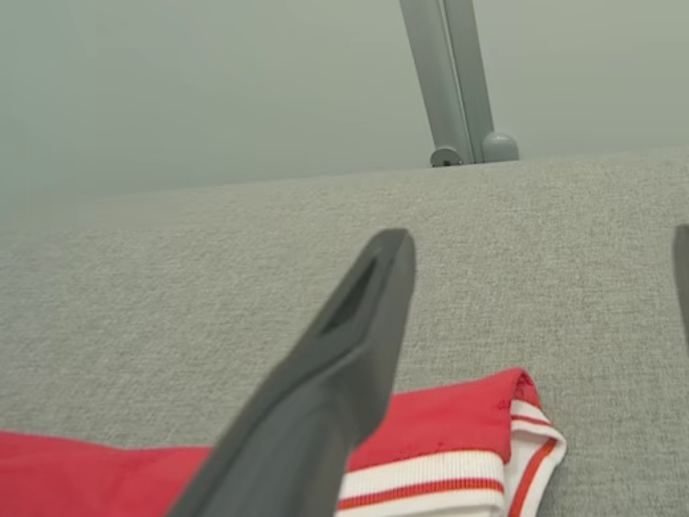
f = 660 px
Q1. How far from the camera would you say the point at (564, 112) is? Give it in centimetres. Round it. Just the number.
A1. 66

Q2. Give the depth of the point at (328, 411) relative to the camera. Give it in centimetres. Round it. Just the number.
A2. 8

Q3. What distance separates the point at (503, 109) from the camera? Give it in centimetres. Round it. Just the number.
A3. 69

